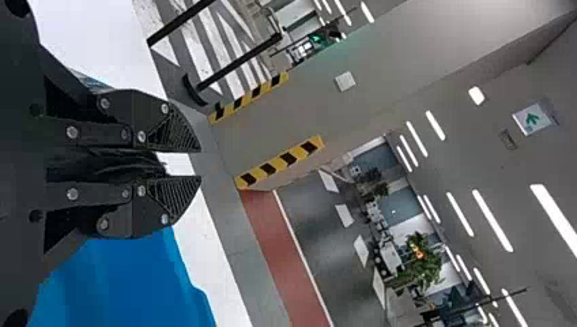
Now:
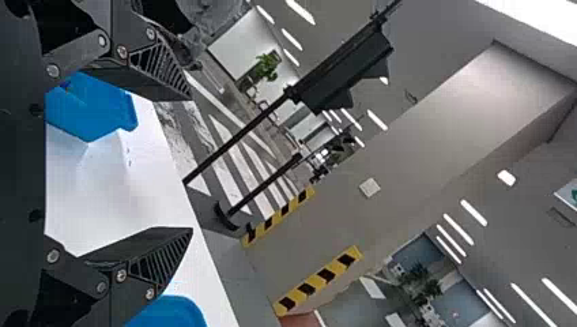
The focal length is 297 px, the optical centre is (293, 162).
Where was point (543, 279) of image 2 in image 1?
[473, 191]
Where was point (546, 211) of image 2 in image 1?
[499, 132]
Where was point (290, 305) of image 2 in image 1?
[251, 181]
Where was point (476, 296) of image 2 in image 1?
[416, 200]
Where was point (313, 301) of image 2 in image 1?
[273, 181]
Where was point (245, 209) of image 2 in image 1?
[216, 87]
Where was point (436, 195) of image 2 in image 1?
[406, 98]
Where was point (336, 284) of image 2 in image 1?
[296, 168]
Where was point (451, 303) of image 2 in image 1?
[393, 203]
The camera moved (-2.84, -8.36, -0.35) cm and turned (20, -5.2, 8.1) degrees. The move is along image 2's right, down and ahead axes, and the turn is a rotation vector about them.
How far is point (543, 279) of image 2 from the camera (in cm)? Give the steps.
Same point in image 1: (473, 191)
Lens distortion: small
Without the rotation = (473, 191) rotated by (-20, 5.2, -8.1) degrees = (542, 276)
Disparity in y = 276 - 279 = -3 px, too small to triangulate
Estimated depth: about 509.0 cm
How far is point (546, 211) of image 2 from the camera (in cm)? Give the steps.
Same point in image 1: (499, 132)
Lens distortion: small
Without the rotation = (499, 132) rotated by (-20, 5.2, -8.1) degrees = (545, 205)
Disparity in y = 205 - 211 = -6 px, too small to triangulate
Estimated depth: about 346.1 cm
